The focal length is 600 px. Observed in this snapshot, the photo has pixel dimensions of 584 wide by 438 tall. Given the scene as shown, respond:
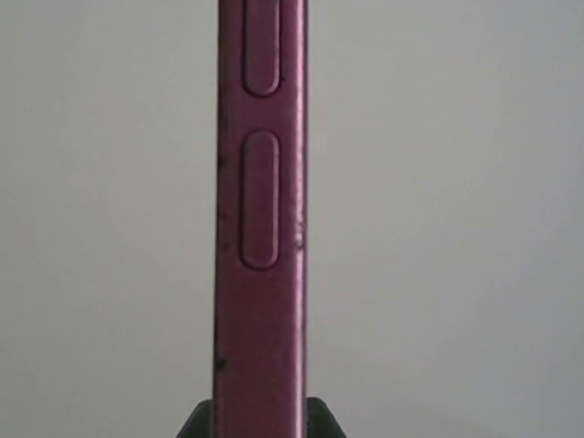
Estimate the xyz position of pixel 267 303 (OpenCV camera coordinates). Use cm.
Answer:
(-0.3, 0.9, 6.6)

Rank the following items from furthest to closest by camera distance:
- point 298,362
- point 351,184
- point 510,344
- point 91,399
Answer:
point 510,344 > point 351,184 > point 91,399 > point 298,362

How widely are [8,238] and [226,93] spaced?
0.485 m

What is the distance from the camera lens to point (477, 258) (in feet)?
2.184

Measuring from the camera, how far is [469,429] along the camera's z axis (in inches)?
27.15

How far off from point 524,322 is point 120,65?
0.524 meters

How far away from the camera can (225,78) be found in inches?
2.73

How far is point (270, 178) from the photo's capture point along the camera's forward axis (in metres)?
0.068

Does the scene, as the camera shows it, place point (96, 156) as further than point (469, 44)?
No

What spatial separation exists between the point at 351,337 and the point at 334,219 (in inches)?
4.95

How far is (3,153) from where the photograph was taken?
48.2 centimetres

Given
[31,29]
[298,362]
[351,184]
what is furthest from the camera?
[351,184]

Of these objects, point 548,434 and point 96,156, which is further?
point 548,434

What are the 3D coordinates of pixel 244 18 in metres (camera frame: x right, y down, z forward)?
(-0.006, -0.024, 0.070)

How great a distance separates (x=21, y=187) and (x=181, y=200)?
0.448ft

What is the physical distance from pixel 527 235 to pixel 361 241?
0.209 metres

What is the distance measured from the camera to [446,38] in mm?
620

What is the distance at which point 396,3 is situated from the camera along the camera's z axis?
1.952 ft

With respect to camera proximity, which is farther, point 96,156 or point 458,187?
point 458,187

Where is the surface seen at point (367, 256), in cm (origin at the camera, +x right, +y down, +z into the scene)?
(7.7, 3.9, 61.6)

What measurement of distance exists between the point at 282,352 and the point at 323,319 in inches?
21.55

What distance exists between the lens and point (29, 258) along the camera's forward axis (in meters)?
0.501

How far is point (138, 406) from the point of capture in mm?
553
